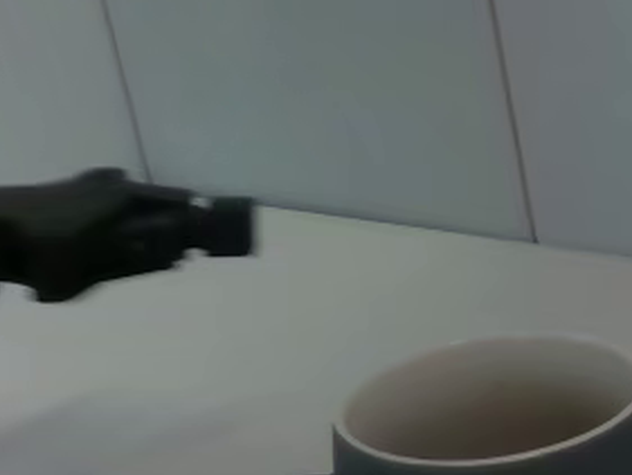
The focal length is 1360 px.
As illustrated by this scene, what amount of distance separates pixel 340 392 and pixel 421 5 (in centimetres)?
24.2

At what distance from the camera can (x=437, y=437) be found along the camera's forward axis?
39.0 centimetres

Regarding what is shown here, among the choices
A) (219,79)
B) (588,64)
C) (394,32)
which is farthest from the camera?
(219,79)

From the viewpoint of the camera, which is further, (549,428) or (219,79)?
(219,79)

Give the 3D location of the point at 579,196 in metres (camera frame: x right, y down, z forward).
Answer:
(0.132, -0.021, 0.704)

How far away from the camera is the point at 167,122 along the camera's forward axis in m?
0.998

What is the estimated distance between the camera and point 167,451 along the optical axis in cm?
57.6

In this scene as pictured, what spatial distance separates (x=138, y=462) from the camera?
0.571 meters

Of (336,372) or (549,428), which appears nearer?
(549,428)

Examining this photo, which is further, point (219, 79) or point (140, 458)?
point (219, 79)

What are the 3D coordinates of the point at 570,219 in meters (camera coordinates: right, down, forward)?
(0.129, -0.010, 0.713)

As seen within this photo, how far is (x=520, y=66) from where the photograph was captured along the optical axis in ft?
2.298

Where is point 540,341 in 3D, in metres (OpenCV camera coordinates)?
(0.061, 0.028, 0.382)

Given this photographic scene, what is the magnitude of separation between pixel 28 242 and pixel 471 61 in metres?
0.313

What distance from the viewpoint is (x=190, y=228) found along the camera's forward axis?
0.512m

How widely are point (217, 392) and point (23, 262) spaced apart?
6.14 inches

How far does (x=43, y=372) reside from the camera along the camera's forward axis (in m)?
0.701

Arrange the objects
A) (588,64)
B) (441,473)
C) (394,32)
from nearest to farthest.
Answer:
1. (441,473)
2. (588,64)
3. (394,32)

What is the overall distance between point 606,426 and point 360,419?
2.76 inches

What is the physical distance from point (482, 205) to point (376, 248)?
0.222ft

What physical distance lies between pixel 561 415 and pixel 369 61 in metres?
0.434

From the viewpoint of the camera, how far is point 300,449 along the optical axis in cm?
55.5

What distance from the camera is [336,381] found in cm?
61.5
